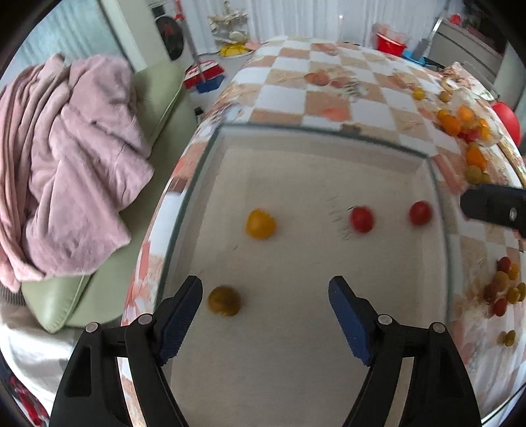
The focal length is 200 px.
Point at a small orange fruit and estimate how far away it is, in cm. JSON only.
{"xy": [260, 223], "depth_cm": 14.7}
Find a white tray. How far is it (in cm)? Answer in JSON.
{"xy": [278, 364], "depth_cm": 12.2}
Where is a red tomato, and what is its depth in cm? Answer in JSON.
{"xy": [360, 218], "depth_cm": 14.3}
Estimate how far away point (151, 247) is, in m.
0.169
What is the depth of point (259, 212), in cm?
14.9
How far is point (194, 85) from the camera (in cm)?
115.6
